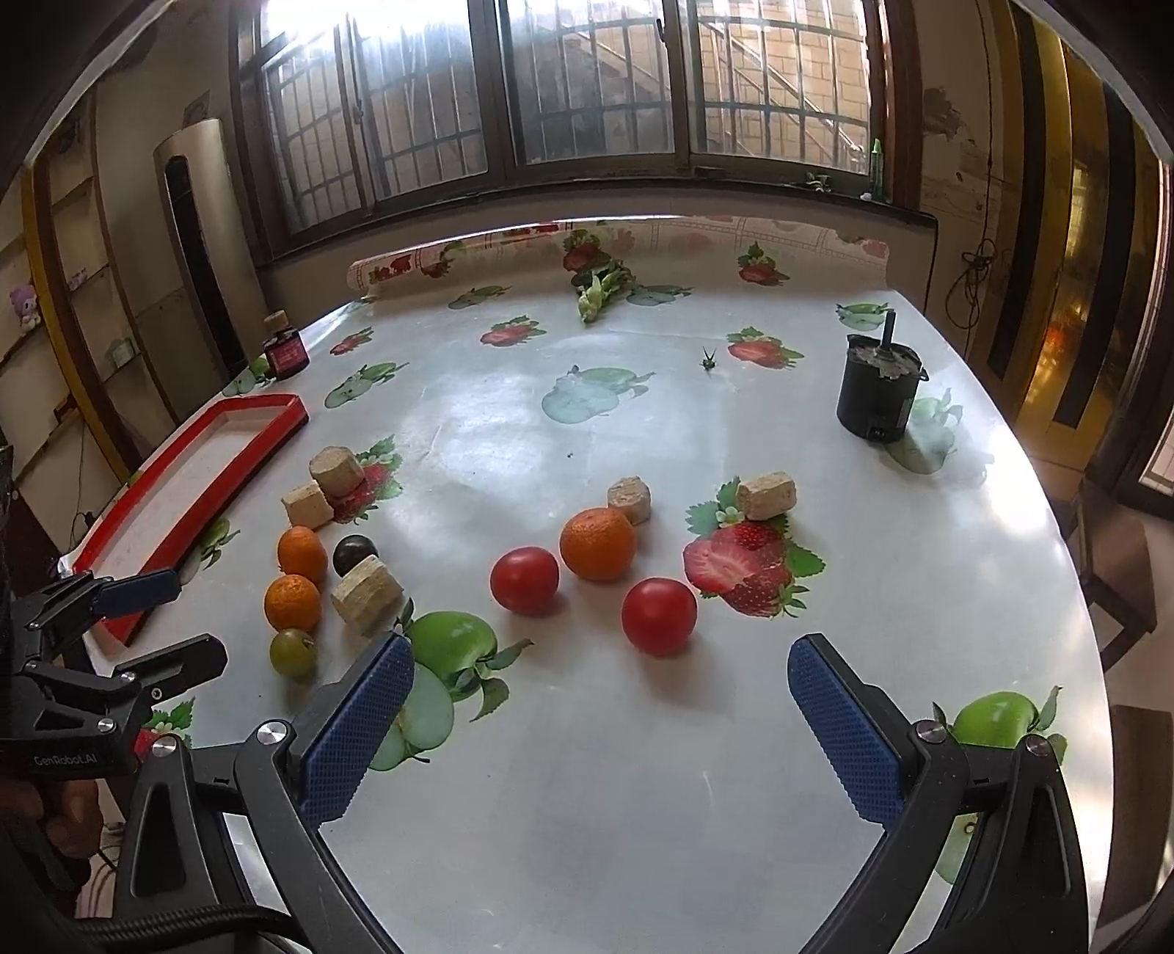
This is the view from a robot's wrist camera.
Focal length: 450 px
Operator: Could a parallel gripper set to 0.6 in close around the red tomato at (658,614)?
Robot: Nope.
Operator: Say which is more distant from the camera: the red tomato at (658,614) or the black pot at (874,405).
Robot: That would be the black pot.
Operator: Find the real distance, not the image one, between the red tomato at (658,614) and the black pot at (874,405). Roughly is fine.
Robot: Looks like 22 cm.
